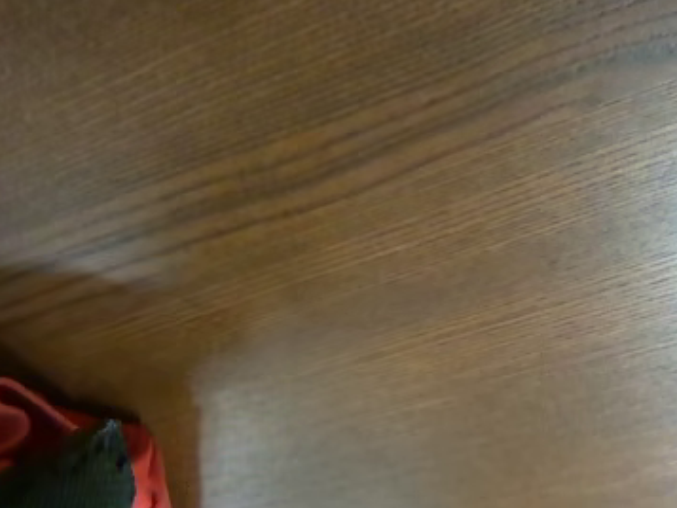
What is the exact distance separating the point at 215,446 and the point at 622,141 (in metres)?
0.23

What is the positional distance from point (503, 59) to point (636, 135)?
0.05m

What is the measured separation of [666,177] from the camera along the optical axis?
0.20 m

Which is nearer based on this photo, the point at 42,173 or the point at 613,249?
the point at 613,249

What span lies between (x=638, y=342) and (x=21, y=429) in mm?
262

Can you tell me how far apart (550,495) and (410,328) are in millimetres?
116

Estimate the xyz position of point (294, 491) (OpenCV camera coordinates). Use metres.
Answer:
(-0.020, 0.118, 0.315)

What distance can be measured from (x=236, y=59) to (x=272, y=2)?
0.02 meters

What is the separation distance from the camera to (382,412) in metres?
0.28

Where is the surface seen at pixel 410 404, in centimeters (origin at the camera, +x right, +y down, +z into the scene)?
(3.3, 6.7, 27.5)

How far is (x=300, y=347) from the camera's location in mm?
270

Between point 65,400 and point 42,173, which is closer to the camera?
point 42,173

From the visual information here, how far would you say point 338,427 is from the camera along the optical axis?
289mm

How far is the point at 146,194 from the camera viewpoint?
246mm

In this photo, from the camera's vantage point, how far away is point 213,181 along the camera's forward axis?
23.8cm

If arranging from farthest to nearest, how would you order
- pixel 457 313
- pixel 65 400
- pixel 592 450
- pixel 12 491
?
pixel 65 400
pixel 592 450
pixel 457 313
pixel 12 491

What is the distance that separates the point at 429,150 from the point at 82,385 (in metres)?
0.20

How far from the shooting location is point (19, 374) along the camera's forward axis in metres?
0.30

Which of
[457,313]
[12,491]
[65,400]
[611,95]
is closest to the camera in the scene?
[12,491]

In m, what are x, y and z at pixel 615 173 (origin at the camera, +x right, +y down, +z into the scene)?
(0.099, -0.029, 0.208)

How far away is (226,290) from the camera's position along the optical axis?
262 mm

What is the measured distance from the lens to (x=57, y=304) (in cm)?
28.0

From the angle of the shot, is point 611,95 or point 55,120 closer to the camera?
point 611,95
